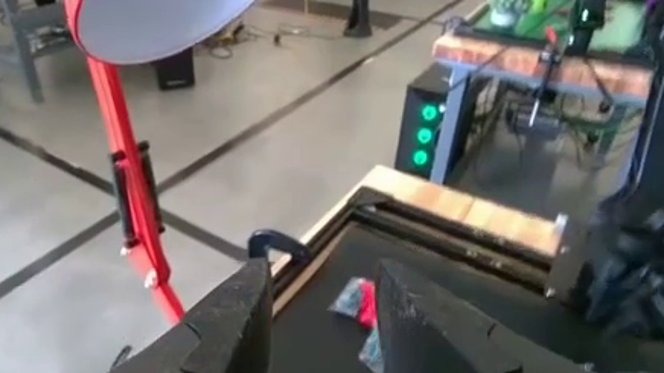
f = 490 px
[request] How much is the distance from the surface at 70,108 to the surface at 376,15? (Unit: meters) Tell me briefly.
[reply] 3.23 m
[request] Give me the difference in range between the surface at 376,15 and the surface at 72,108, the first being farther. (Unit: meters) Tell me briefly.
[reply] About 2.09 m further away.
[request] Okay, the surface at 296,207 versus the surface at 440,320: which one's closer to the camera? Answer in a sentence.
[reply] The surface at 440,320 is the nearer one.
